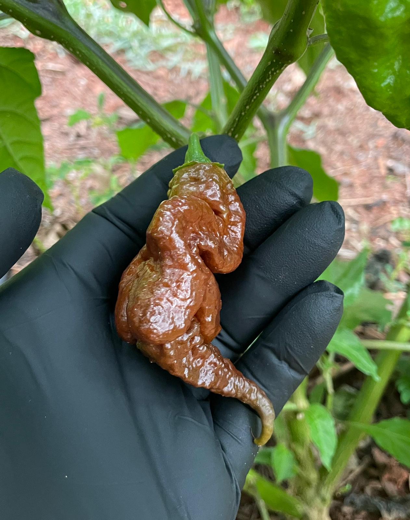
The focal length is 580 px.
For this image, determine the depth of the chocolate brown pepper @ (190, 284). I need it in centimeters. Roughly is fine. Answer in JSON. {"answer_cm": 21}
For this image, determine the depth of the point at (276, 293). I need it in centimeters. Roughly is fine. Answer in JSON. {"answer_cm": 25}
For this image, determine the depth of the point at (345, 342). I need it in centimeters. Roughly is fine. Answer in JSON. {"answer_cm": 26}
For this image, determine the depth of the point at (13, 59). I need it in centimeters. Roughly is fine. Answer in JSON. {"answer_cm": 22}
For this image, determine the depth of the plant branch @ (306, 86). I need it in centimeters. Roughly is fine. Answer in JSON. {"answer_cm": 26}
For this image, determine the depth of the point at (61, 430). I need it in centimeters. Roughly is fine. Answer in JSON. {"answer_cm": 21}
